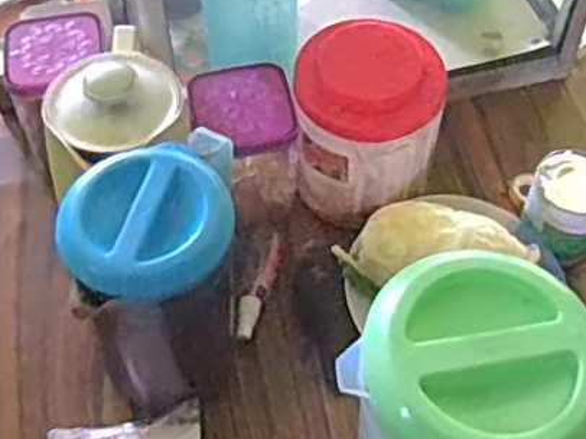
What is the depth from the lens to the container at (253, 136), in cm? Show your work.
Edge pixels: (253, 65), (253, 215)
Physical size parallel to the image plane ≈ 15.0 cm
Apparent size = 215 - 65 = 150 px
Focal length ≈ 860 px
Distance from the camera = focal length · physical size / apparent size = 860 · 15.0 / 150 = 86.0 cm
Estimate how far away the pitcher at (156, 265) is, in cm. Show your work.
Edge pixels: (147, 147), (147, 418)
Physical size parallel to the image plane ≈ 22.5 cm
Apparent size = 418 - 147 = 271 px
Distance from the camera = focal length · physical size / apparent size = 860 · 22.5 / 271 = 71.4 cm
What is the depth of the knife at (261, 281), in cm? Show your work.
Edge pixels: (279, 233), (238, 341)
Physical size parallel to the image plane ≈ 11.2 cm
Apparent size = √((279 - 238)² + (341 - 233)²) = 116 px
Distance from the camera = focal length · physical size / apparent size = 860 · 11.2 / 116 = 83.0 cm
